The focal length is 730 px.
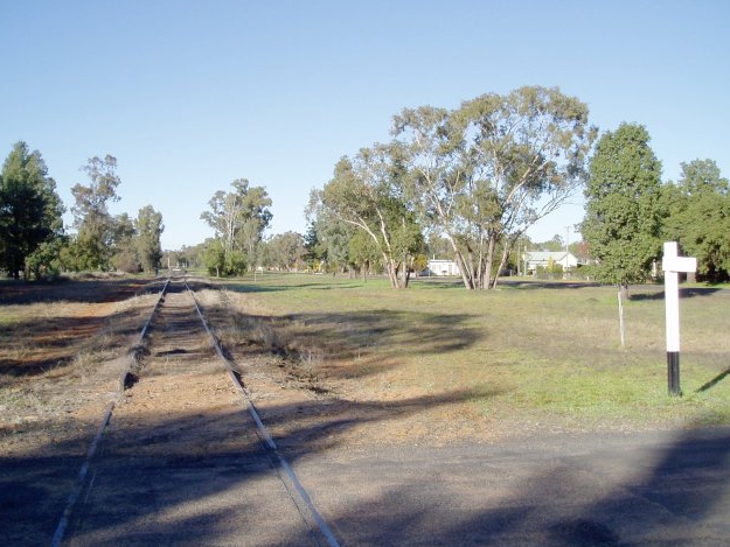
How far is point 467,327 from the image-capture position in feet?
93.0

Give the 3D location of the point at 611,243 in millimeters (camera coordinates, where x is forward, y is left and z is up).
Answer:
(40312, -13598, 1673)

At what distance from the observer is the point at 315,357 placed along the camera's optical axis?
18.3 m

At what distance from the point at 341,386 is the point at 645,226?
100.0ft

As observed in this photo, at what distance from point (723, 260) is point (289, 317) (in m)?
51.5

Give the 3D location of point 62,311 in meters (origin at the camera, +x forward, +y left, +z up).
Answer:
(34.93, 14.59, -1.86)

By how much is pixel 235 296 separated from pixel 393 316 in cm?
1881

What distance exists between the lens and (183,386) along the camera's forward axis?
1333 centimetres

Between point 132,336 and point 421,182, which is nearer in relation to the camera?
point 132,336

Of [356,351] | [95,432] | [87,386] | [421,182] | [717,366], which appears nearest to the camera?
[95,432]

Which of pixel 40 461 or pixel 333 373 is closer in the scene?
pixel 40 461

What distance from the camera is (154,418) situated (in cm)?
1037

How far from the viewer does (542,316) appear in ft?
109

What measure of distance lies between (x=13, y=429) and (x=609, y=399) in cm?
880

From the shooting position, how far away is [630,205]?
39583mm

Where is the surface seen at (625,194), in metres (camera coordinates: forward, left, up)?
(39.90, -14.21, 4.33)

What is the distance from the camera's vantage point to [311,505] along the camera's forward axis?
6135 mm

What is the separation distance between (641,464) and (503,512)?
226 cm

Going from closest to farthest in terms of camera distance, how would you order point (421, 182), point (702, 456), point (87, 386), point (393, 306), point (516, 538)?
point (516, 538), point (702, 456), point (87, 386), point (393, 306), point (421, 182)

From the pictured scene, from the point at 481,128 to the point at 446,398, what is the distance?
164 feet

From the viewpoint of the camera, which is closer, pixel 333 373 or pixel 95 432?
pixel 95 432

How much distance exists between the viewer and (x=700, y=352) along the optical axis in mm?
18954

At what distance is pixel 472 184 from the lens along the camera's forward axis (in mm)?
60677
